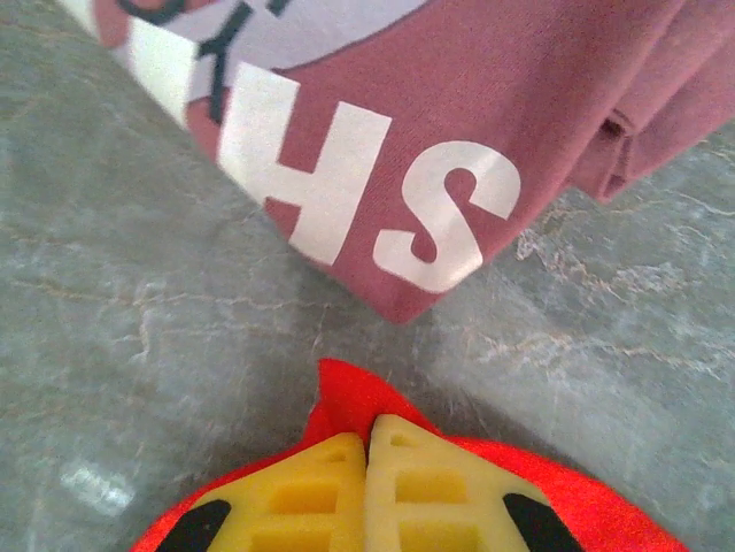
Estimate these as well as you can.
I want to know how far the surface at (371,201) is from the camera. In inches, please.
It's 3.4 inches away.
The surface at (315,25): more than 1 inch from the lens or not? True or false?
True.
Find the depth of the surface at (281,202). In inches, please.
3.3 inches, roughly.
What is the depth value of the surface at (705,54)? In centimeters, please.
8.0 centimeters.
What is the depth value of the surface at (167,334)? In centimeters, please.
Depth: 12.5 centimeters.
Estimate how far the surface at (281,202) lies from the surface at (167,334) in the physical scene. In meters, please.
About 0.064 meters apart.
